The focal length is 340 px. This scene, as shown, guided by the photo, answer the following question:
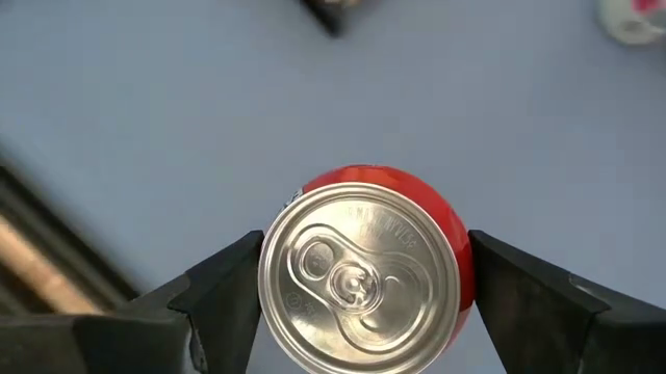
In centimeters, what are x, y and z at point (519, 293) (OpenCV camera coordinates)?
(4.3, 2.4, 7.8)

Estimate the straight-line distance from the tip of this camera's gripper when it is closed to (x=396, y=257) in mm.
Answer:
19

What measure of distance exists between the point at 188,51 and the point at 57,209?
156mm

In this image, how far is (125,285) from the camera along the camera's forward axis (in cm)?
25.0

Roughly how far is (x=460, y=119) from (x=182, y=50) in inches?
9.13

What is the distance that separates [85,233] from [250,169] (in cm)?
13.1

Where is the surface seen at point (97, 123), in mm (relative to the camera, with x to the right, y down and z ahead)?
(-183, -52, 255)

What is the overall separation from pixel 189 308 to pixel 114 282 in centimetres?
23.6

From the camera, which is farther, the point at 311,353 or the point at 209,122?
the point at 209,122

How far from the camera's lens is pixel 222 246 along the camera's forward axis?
26.2 centimetres

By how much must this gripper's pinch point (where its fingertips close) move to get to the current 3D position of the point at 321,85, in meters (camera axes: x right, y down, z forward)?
(-0.022, -0.105, 0.163)

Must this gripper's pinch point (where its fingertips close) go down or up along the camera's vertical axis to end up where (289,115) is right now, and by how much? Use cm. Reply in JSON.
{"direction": "up", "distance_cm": 7.9}

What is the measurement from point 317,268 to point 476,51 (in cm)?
26.2

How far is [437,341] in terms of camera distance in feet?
0.29

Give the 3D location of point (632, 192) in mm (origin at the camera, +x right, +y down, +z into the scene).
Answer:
(260, 1, 292)

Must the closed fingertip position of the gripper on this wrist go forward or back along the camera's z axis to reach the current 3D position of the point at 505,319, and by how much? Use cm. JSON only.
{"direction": "back", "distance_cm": 2.6}

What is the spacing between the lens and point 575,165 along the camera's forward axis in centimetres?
28.8

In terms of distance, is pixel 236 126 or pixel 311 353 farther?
pixel 236 126

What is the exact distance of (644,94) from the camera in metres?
0.28

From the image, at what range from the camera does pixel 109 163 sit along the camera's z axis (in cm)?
25.6

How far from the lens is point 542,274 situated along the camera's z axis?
0.244ft

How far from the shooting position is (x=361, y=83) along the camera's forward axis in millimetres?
276

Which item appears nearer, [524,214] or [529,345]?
[529,345]

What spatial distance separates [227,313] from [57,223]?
0.825ft

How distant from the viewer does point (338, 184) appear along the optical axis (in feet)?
0.30
